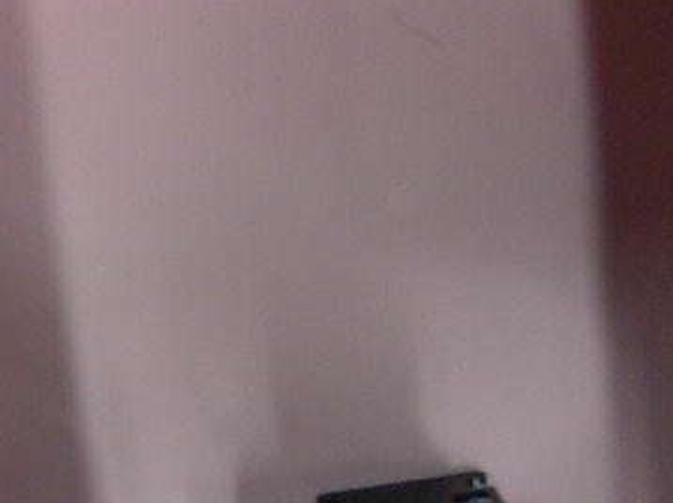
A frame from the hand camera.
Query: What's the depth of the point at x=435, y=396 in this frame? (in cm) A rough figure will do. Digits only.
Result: 16
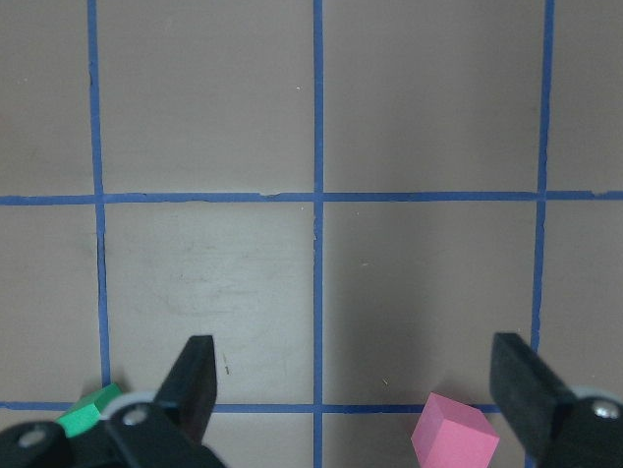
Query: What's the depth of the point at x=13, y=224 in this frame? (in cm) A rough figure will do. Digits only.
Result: 50
